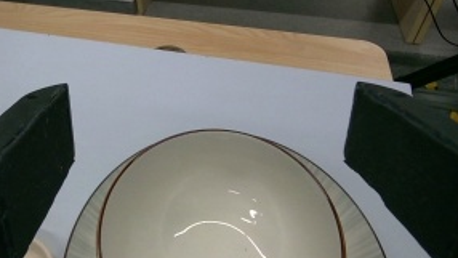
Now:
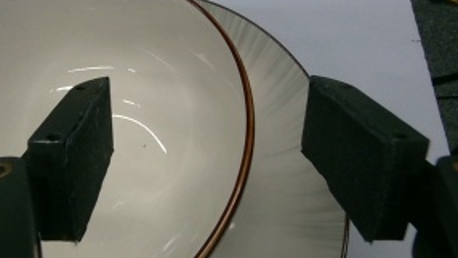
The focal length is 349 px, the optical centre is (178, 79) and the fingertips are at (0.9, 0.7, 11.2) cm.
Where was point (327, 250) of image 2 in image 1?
out of view
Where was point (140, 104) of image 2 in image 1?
[242, 218]
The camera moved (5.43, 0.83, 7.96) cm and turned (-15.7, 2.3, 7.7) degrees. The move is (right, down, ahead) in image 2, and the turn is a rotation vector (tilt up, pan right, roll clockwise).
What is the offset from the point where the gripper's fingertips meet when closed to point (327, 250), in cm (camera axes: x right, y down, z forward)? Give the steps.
Same point in image 1: out of view, so can't triangulate
Depth ≈ 11.9 cm
Right of the camera = (x - centre x) · depth / focal length = (327 - 178) · 11.9 / 349 = 5.1 cm
Down from the camera = (y - centre y) · depth / focal length = (250 - 79) · 11.9 / 349 = 5.8 cm
From the fingertips = (right, down, depth) - fingertips = (5.1, 5.8, 11.9) - (0.9, 0.7, 11.2) = (4.2, 5.1, 0.7) cm
If I closed now, would that point be between the fingertips? no
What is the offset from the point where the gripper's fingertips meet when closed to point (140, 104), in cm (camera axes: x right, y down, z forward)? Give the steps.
Same point in image 1: (242, 218)
Lens distortion: small
Corrected for the turn = (242, 218) rotated by (15.7, -2.3, -7.7) degrees = (235, 107)
Parallax in x = 235 - 140 = 95 px
Pixels from centre = 235 - 178 = 57 px
Depth = (focal length · move right - pixels from centre · move ahead) / parallax = (349 · 5.43 - 57 · 7.96) / 95 = (1895.07 - 453.72) / 95 = 1441.35 / 95 = 15.2 cm
Right of the camera = (x - centre x) · depth / focal length = (140 - 178) · 15.2 / 349 = -1.7 cm
Down from the camera = (y - centre y) · depth / focal length = (104 - 79) · 15.2 / 349 = 1.1 cm
From the fingertips = (right, down, depth) - fingertips = (-1.7, 1.1, 15.2) - (0.9, 0.7, 11.2) = (-2.6, 0.4, 4.0) cm
If I closed now, would that point be between the fingertips? no
